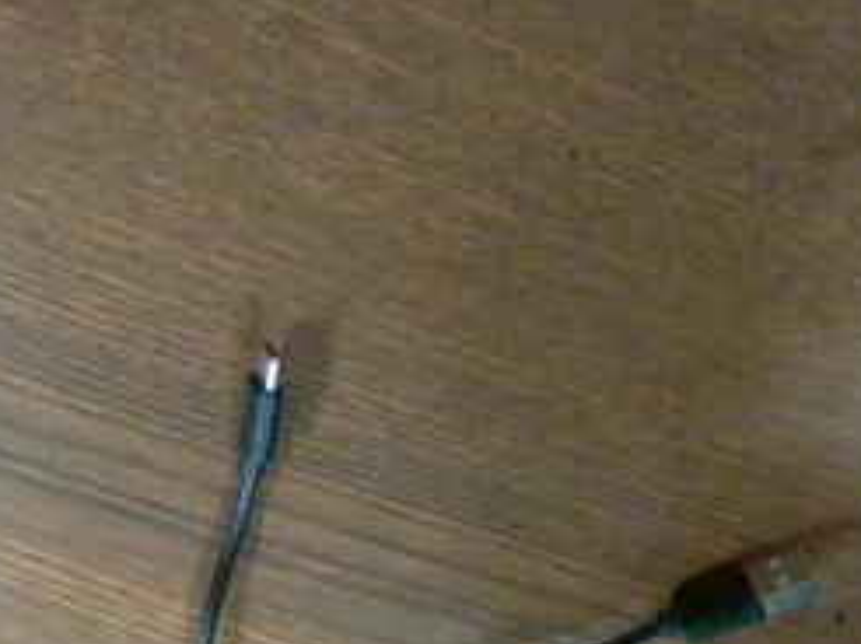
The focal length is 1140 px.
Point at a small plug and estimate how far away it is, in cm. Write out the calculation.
Position in the image: (736, 593)
Endpoints: (662, 621), (811, 571)
Apparent size = √((811 - 662)² + (621 - 571)²) = 157 px
Real size ≈ 3.4 cm
Depth = focal length × real size / apparent size = 1140 × 3.4 / 157 = 24.7 cm
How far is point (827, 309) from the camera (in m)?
0.229
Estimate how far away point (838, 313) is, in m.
0.230
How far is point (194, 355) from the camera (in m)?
0.235
